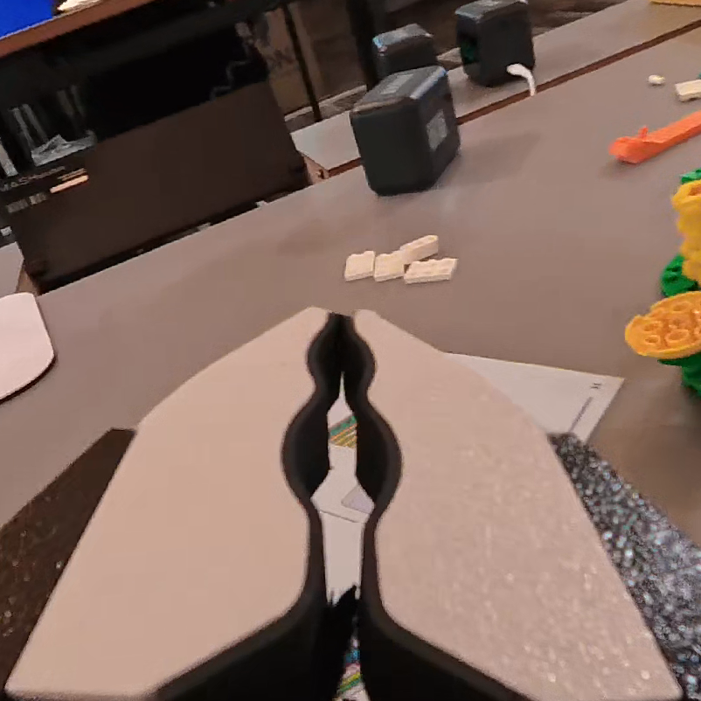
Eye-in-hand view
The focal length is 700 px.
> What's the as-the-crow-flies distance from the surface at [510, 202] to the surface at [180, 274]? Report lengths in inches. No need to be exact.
8
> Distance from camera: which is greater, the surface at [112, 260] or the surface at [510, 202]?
surface at [112, 260]
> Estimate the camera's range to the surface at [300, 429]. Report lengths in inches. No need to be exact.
4
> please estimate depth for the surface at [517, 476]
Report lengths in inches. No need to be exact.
3
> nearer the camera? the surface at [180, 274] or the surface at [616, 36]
surface at [180, 274]
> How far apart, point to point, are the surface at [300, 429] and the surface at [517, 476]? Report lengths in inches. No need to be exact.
1
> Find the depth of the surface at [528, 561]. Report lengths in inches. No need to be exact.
3
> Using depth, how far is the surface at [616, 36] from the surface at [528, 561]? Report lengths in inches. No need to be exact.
27
